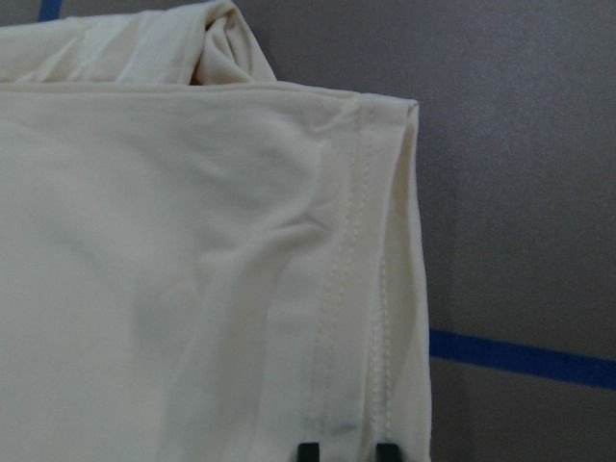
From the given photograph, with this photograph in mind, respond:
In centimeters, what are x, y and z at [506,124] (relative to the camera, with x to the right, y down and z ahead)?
(7.5, -4.0, 16.9)

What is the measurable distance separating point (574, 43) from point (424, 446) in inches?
6.21

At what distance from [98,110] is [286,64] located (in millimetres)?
76

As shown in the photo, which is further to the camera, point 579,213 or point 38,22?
point 38,22

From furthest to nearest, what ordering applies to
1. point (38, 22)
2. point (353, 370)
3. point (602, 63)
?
point (38, 22) → point (602, 63) → point (353, 370)

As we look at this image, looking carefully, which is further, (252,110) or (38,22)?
(38,22)

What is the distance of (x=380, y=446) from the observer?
0.15 m

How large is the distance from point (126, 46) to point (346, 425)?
16.4 cm

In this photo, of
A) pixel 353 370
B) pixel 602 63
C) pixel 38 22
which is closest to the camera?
pixel 353 370

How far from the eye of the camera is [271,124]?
0.533ft

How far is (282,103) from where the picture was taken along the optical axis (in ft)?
0.53

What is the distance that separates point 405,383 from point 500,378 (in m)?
0.04

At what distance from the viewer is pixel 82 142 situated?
6.88 inches

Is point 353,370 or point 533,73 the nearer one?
point 353,370

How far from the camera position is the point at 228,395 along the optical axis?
0.15 m

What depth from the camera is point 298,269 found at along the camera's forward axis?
0.518 feet

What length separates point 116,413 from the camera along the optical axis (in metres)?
0.16

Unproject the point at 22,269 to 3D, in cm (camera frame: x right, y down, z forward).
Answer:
(-11.1, 1.5, 17.3)

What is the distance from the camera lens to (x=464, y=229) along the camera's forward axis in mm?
166

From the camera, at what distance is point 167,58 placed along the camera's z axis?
0.564ft

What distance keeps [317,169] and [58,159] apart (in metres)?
0.10

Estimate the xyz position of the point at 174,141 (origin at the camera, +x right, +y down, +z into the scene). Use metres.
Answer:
(-0.051, -0.033, 0.169)

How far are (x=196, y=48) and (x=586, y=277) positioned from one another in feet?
0.55
